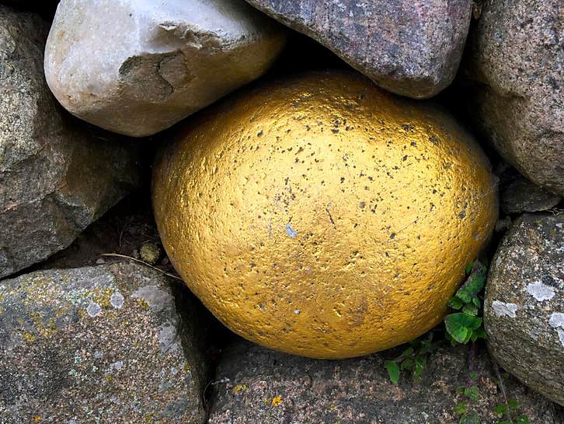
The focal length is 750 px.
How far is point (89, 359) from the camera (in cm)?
60.9
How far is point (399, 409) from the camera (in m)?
0.644
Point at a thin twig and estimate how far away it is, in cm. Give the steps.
Location: (143, 264)
Edges: (102, 254), (182, 278)
Apparent size = √((182 − 102)² + (278 − 254)²) = 84 px
True size ≈ 7.2 cm
Distance = focal length × true size ÷ apparent size = 750 × 7.2 ÷ 84 = 64.3 cm
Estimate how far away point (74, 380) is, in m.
0.611
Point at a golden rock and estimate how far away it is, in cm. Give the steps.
Location: (325, 215)
Edges: (154, 205), (492, 222)
Apparent size = √((492 − 154)² + (222 − 205)²) = 338 px
True size ≈ 25.2 cm
Distance = focal length × true size ÷ apparent size = 750 × 25.2 ÷ 338 = 55.9 cm
